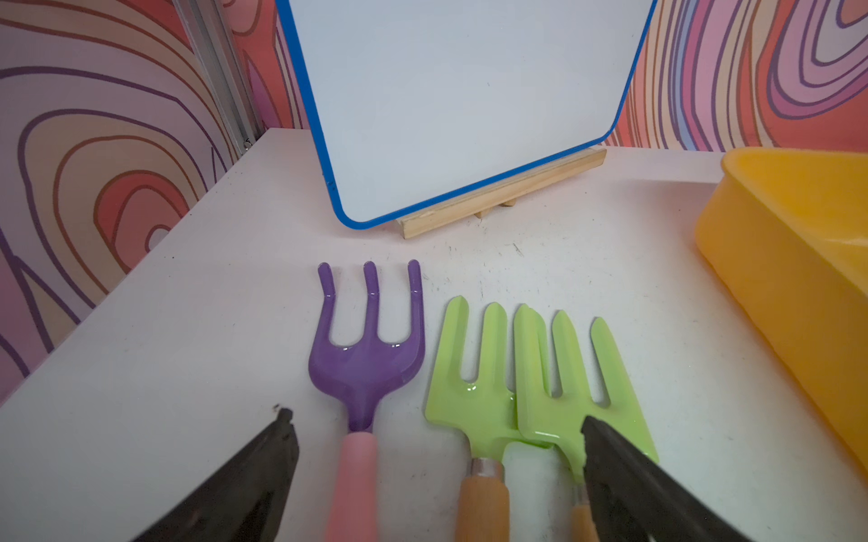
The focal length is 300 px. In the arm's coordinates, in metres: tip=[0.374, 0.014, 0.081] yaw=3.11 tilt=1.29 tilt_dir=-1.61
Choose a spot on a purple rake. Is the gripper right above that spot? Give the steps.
Purple rake: pixel (365, 356)
Where the gripper would land: (430, 499)
Error right in the image ≈ -0.041 m
Error up in the image ≈ 0.065 m
Image right, in the arm's axes = (cos(yaw), sin(yaw)) = (cos(3.11), sin(3.11)) = (-1.000, 0.032)
Image up, in the arm's axes = (-sin(yaw), cos(yaw)) = (-0.032, -1.000)
Move = error right × image right + error up × image up = -0.041 × (-1.000, 0.032) + 0.065 × (-0.032, -1.000) = (0.039, -0.066) m
New position = tip + move = (0.374, 0.014) + (0.039, -0.066) = (0.413, -0.052) m
Distance to move = √(0.039² + (-0.066)²) = 0.077 m
Lined up (within 0.02 m)? 0.077 ≥ 0.02, so no
